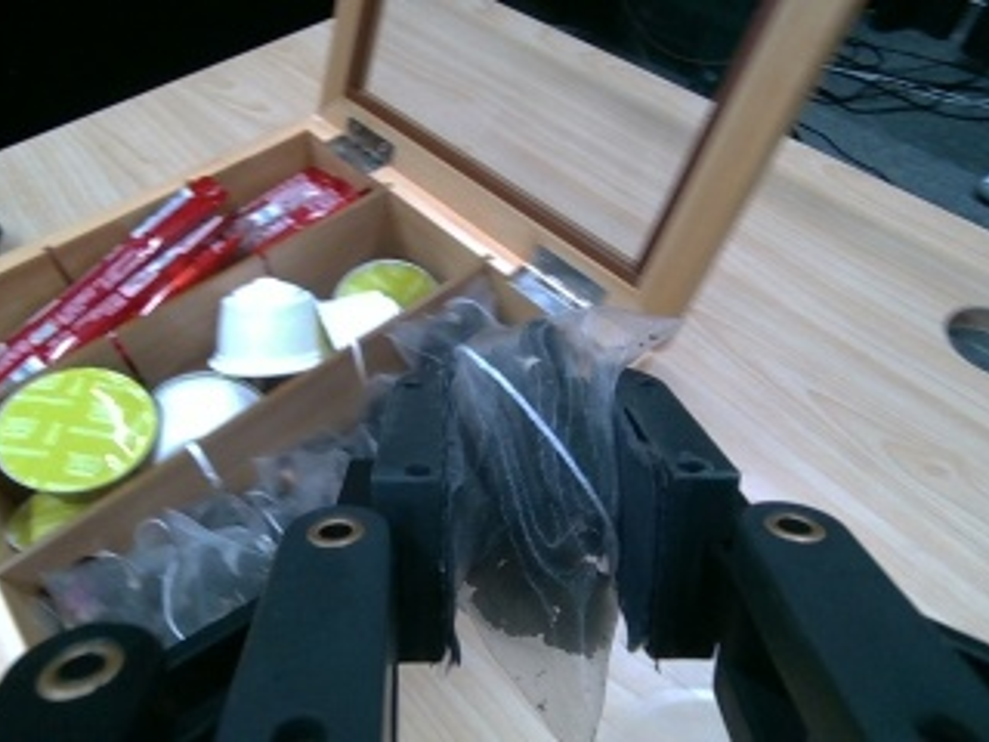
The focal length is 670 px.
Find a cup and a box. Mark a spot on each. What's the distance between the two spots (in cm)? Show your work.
Cup: pixel (267, 326), depth ≈ 27.1 cm
Box: pixel (496, 211), depth ≈ 29.0 cm
Gap across the image ≈ 10.6 cm
Depth gap = 29.0 - 27.1 = 1.9 cm
Distance = √(gap across the image² + depth gap²) = √(10.6² + 1.9²) = 10.8 cm
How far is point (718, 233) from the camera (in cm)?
23.1
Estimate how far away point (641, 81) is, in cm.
24.8
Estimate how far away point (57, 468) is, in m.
0.23
